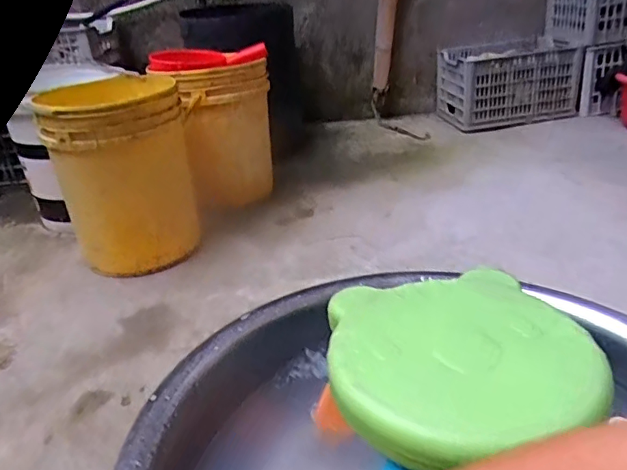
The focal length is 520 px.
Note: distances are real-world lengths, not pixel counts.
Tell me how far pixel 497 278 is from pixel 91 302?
32.52 inches

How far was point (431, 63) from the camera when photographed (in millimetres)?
2273

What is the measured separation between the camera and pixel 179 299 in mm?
1025

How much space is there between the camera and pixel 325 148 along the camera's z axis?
181.8 cm

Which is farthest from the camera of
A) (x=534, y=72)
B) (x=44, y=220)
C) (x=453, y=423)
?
(x=534, y=72)

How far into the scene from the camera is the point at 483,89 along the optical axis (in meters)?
1.84

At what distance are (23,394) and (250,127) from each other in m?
0.81

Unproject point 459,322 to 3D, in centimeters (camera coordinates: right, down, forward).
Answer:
(12.6, 7.6, 45.1)

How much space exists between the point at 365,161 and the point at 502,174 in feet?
1.47

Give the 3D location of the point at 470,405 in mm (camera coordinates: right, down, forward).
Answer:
(112, 122, 372)

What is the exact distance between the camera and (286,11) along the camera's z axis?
5.463 ft

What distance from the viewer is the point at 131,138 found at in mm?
981

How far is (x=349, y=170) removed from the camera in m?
1.75

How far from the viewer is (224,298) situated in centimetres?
103.1

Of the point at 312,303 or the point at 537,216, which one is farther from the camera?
the point at 537,216

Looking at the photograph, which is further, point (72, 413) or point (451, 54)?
point (451, 54)

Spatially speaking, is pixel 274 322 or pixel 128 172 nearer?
pixel 274 322

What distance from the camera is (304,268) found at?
43.73 inches

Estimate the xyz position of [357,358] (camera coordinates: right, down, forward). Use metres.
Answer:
(0.036, 0.101, 0.427)

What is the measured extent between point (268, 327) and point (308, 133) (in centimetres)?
132.5

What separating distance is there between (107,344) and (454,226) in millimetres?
777

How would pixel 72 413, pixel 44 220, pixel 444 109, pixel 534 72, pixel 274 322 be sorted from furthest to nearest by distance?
pixel 444 109, pixel 534 72, pixel 44 220, pixel 72 413, pixel 274 322

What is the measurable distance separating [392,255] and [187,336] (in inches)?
19.55
